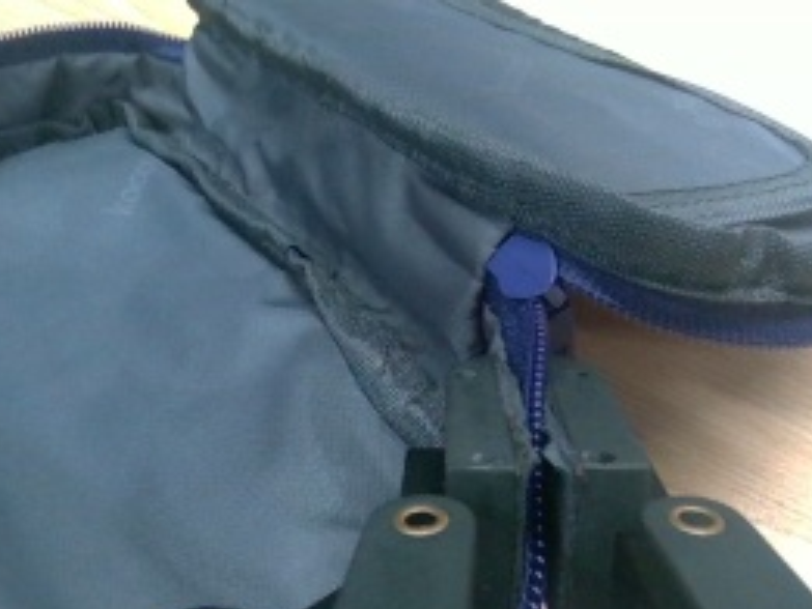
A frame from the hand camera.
width (the blue slider at (x=524, y=268)) ... 1.1 cm
the blue slider at (x=524, y=268) range from camera ... 10.8 cm
